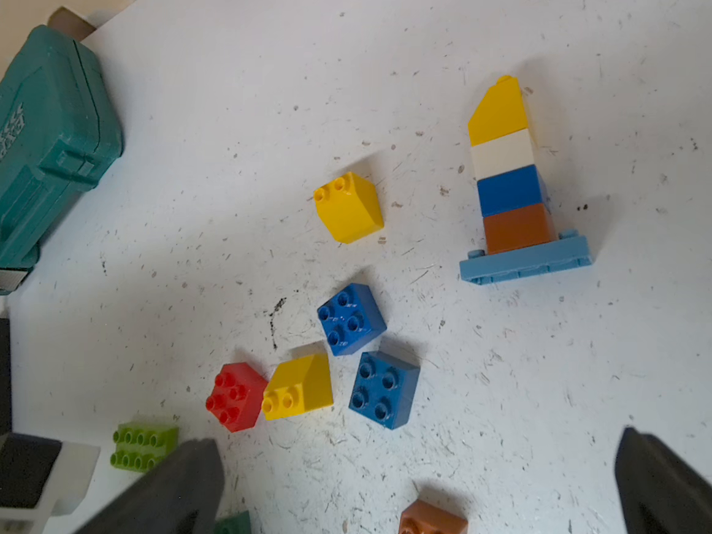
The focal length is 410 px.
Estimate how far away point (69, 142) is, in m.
0.395
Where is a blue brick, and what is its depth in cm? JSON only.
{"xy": [350, 317], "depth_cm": 25.3}
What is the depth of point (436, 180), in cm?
27.4
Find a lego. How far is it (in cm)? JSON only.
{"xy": [346, 199], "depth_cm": 26.4}
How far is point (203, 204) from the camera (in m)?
0.371
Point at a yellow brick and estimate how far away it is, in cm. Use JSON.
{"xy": [297, 393], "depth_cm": 25.3}
